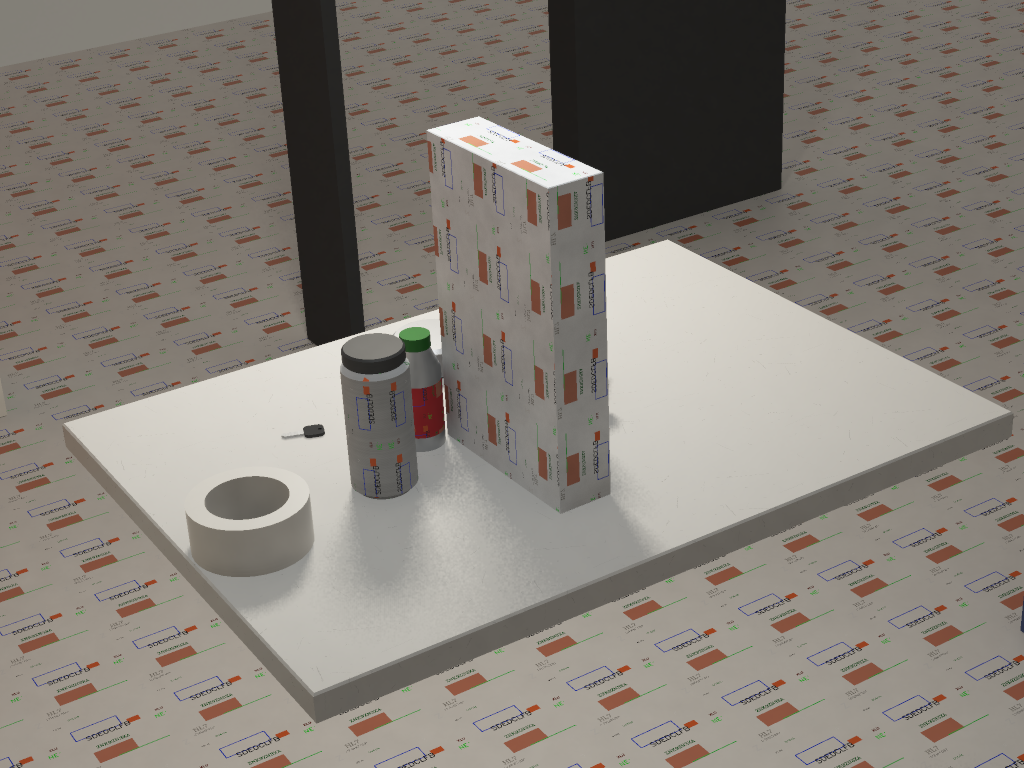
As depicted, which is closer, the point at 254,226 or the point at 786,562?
the point at 786,562

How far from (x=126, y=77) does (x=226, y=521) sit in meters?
4.478

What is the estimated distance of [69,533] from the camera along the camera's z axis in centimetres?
332.1

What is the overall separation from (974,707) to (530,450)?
4.433 ft

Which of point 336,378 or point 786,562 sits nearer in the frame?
point 336,378

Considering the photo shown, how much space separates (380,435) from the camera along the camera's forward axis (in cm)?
165.8

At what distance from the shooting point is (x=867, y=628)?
294.6 cm

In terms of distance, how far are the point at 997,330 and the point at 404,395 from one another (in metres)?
2.520

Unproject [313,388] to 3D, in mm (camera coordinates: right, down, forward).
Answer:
(-209, 5, 1906)

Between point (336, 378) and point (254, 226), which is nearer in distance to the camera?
point (336, 378)

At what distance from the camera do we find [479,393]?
172.1 centimetres

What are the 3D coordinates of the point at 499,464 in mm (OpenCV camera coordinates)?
(-12, 77, 1729)

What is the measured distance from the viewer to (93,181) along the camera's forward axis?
4.967 metres

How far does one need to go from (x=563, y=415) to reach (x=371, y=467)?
19.2cm

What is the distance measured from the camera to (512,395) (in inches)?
65.66

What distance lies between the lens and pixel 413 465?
1695 mm

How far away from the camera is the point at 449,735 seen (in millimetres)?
2747
